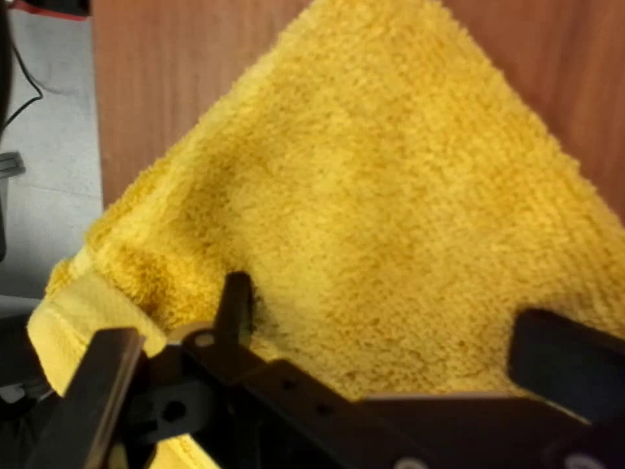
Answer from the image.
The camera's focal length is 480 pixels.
**How far away from the viewer does the point at column 419, row 111 sit (cm)?**
13.6 centimetres.

**How far is the point at column 586, row 431 located from the point at column 616, row 330 (cm)?**
7.4 centimetres.

**How far back from the lens is the point at column 378, row 363 (cm)?**
15.7 centimetres.

